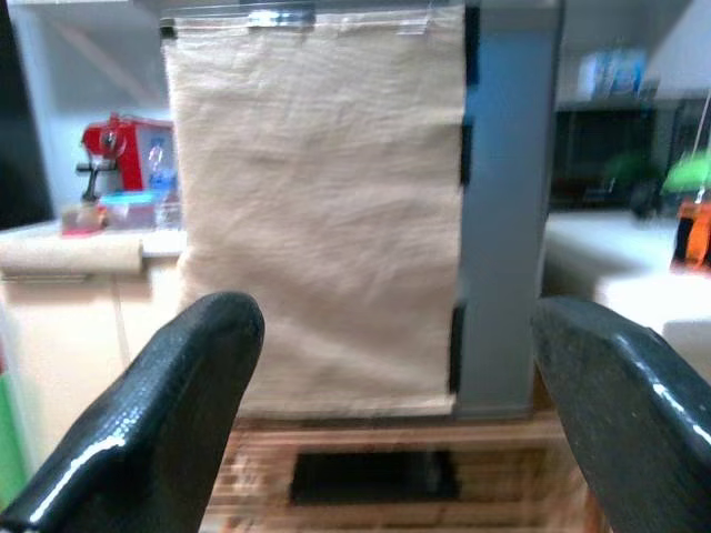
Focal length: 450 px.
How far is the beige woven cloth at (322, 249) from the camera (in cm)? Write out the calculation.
Actual size ≈ 46.3 cm
Edges: (313, 29), (330, 415)
Size in pixels = √((330 - 313)² + (415 - 29)²) = 386 px
Distance from the camera = focal length × actual size / size in pixels = 450 × 46.3 / 386 = 54.0 cm
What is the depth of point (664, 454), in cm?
6.2
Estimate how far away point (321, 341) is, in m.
0.557
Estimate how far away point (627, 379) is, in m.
0.069
